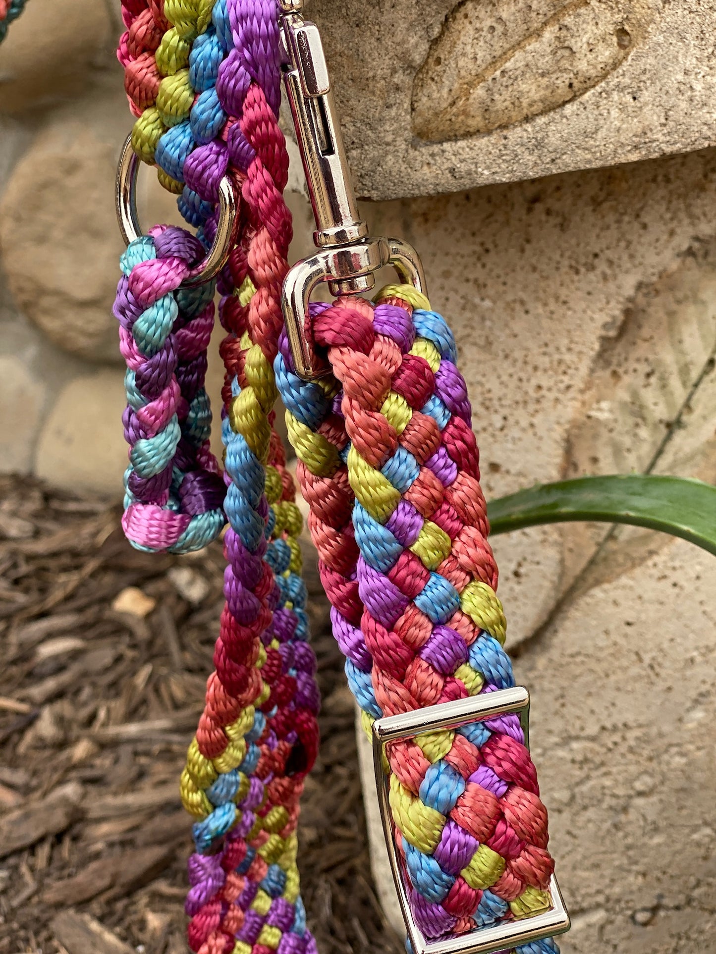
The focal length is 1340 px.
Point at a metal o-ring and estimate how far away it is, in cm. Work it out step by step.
Pixel: (134, 219)
Edges: (117, 180), (229, 250)
Apparent size = sqrt((229 - 117)**2 + (250 - 180)**2) = 132 px
Actual size ~ 2.9 cm
Distance from the camera = focal length * actual size / apparent size = 1340 * 2.9 / 132 = 29.4 cm
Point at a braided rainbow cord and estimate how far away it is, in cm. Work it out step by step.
Pixel: (166, 395)
Edges: (157, 229), (175, 550)
Apparent size = sqrt((175 - 157)**2 + (550 - 229)**2) = 322 px
Actual size ~ 7.2 cm
Distance from the camera = focal length * actual size / apparent size = 1340 * 7.2 / 322 = 30.0 cm
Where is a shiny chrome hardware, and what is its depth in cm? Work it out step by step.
Pixel: (325, 194)
Edges: (300, 0), (325, 372)
Apparent size = sqrt((325 - 300)**2 + (372 - 0)**2) = 373 px
Actual size ~ 7.6 cm
Distance from the camera = focal length * actual size / apparent size = 1340 * 7.6 / 373 = 27.3 cm
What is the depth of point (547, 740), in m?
0.406
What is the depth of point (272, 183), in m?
0.279
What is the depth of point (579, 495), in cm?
34.8
